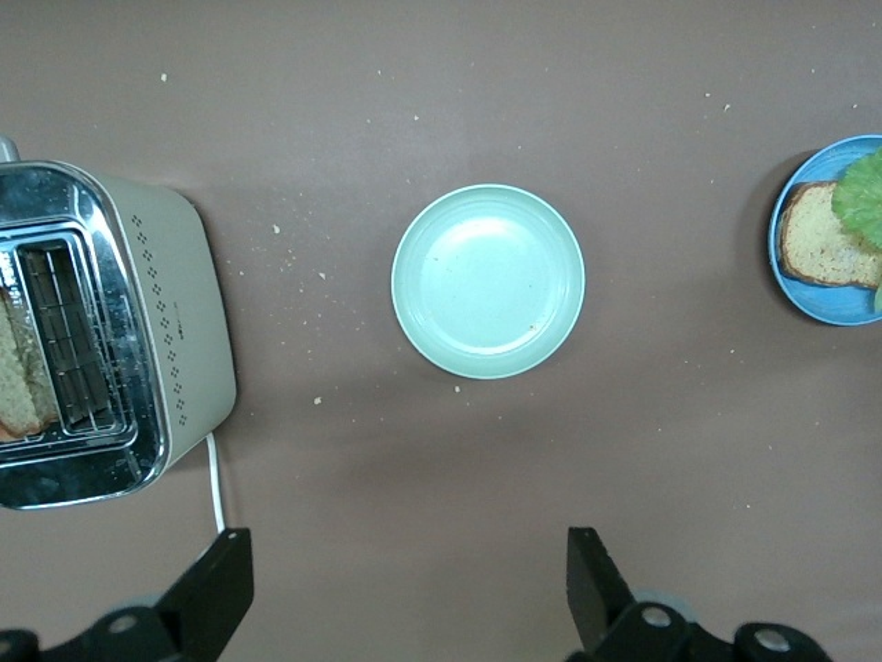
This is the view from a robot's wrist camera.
Q1. How much must you move, and which ways, to put your fingers on the blue plate seen at (488, 268)?
A1. right by 5.5cm; up by 9.9cm; forward by 40.9cm

Q2. What's the distance to the toaster from the camera position?
A2. 37.3cm

Q3. Operator question: is the toaster on the right of the gripper? (yes/no)
A3. no

